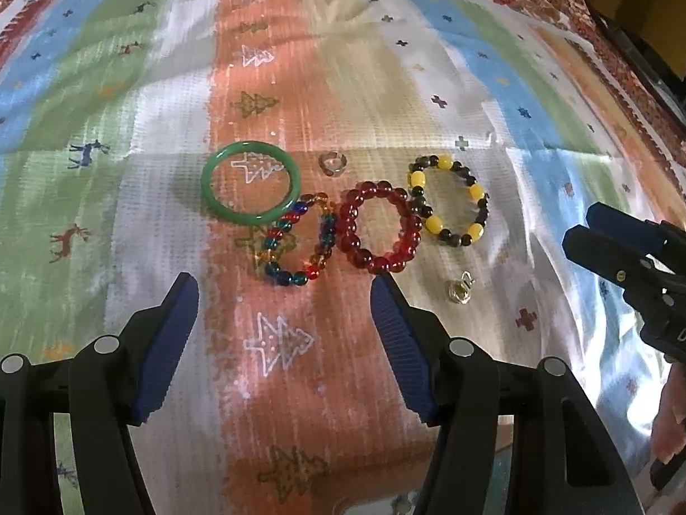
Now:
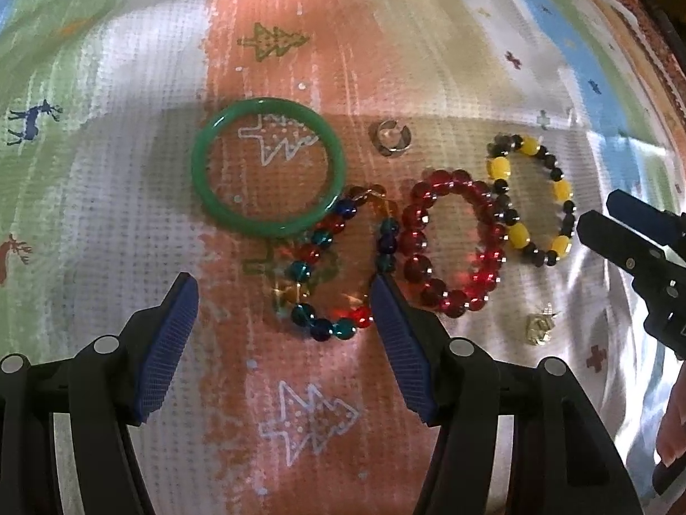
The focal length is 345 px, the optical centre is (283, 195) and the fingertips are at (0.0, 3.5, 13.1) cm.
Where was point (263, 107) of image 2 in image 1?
[247, 148]
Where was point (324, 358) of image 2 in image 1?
[287, 299]
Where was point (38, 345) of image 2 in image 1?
[91, 295]
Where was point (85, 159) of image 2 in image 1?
[129, 179]
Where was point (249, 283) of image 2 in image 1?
[238, 251]
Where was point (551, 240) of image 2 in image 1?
[466, 228]
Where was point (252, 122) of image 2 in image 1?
[240, 157]
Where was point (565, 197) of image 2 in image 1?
[478, 197]
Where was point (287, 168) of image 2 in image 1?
[263, 184]
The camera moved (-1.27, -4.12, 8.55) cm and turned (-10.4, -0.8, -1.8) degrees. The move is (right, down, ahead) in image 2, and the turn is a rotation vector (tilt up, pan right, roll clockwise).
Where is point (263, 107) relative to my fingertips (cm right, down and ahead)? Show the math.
Match in image 1: (247, 148)
Lens distortion: small
With the camera's turn undone = (247, 148) rotated by (10.4, 0.8, 1.8) degrees = (253, 81)
Parallax in y = 81 - 107 = -26 px
Pixels from centre = 81 - 195 = -114 px
Depth = (focal length · move down - pixels from centre · move ahead) / parallax = (345 · (-4.12) - (-114) · 8.55) / (-26) = (-1421.4 - (-974.7)) / (-26) = -446.7 / (-26) = 17.2 cm
Right of the camera = (x - centre x) · depth / focal length = (263 - 283) · 17.2 / 345 = -1.0 cm
Down from the camera = (y - centre y) · depth / focal length = (107 - 195) · 17.2 / 345 = -4.4 cm
From the fingertips = (right, down, depth) - fingertips = (-1.0, -4.4, 17.2) - (0.0, 3.5, 13.1) = (-1.0, -7.9, 4.1) cm
Between the fingers? no
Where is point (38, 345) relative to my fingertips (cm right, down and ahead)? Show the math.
Match in image 1: (91, 295)
Lens distortion: too large to triangulate
Depth ≈ 11.2 cm
Right of the camera ≈ -10.7 cm
Down from the camera ≈ 6.6 cm
From the fingertips = (right, down, depth) - fingertips = (-10.7, 6.6, 11.2) - (0.0, 3.5, 13.1) = (-10.7, 3.1, -1.9) cm
Between the fingers? no
